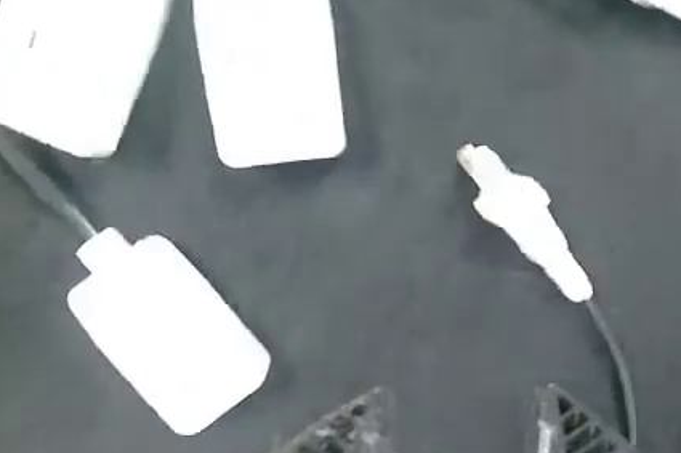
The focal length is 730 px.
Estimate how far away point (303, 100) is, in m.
0.187
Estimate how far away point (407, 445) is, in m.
0.234
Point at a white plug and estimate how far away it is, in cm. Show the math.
Pixel: (511, 200)
Edges: (459, 151), (587, 274)
Span in the image = sqrt((587 - 459)^2 + (274 - 151)^2) = 178 px
Real span ≈ 5.6 cm
Distance = focal length * real span / span in the image = 730 * 5.6 / 178 = 23.0 cm
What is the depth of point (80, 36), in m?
0.169
